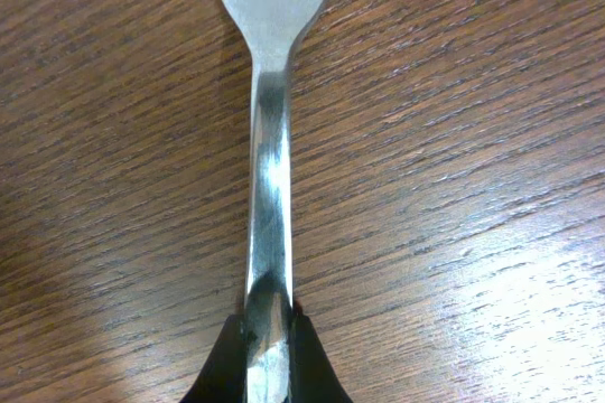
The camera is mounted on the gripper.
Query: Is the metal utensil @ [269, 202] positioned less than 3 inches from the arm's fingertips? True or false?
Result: True
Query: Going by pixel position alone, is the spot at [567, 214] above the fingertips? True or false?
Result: True
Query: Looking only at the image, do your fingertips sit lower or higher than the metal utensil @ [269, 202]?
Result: Lower
